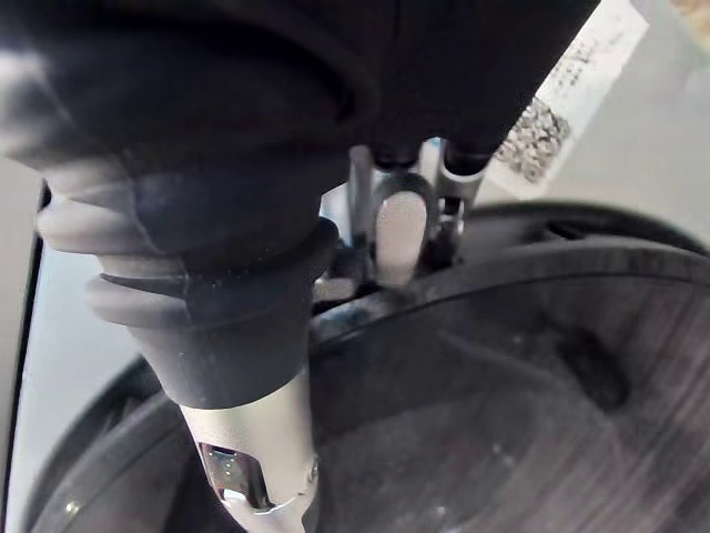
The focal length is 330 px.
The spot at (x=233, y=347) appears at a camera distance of 6.5 cm.
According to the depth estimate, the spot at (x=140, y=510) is 12.5 cm from the camera.
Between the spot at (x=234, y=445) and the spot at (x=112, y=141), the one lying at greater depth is the spot at (x=234, y=445).
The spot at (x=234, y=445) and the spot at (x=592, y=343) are 17.9 cm apart.
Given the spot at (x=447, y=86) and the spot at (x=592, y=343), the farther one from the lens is the spot at (x=592, y=343).
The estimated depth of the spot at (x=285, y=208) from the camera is 5.6 cm.
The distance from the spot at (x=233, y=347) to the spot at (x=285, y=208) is 2.9 cm.
